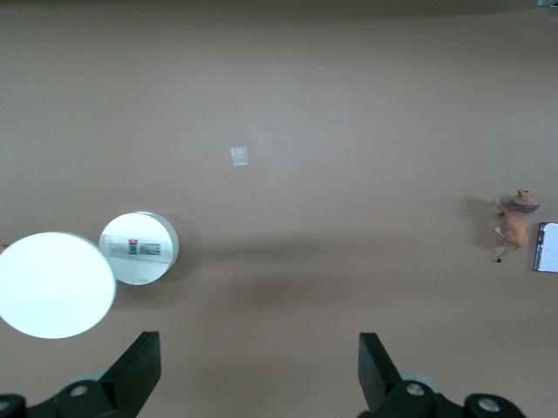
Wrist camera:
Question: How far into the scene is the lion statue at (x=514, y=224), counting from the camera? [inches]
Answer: 21.3

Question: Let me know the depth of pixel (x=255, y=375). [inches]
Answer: 23.7

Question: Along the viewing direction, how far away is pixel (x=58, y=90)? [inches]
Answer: 21.4

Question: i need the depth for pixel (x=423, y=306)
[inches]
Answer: 23.5

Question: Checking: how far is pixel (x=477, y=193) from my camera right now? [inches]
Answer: 22.7

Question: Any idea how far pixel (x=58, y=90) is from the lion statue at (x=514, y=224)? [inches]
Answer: 30.3

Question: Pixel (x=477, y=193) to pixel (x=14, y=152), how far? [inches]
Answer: 30.7

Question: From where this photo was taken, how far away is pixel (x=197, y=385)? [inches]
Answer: 23.7

